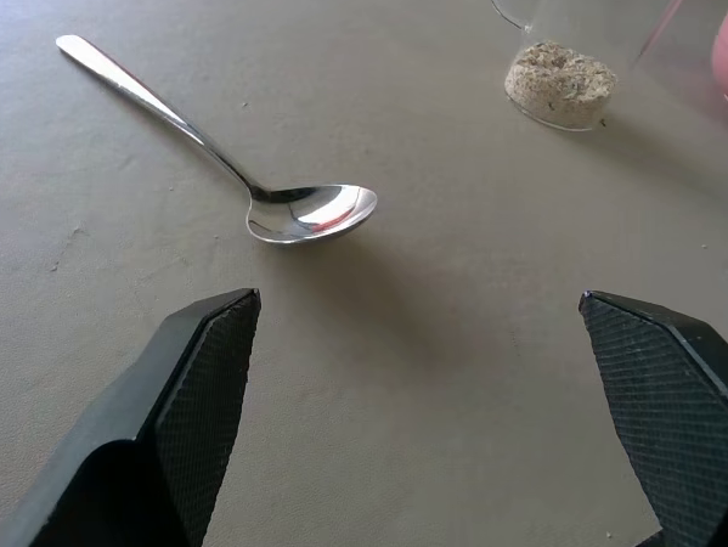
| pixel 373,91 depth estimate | 257 millimeters. |
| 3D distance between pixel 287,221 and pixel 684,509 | 144 millimeters. |
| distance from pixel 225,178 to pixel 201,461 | 145 millimeters. |
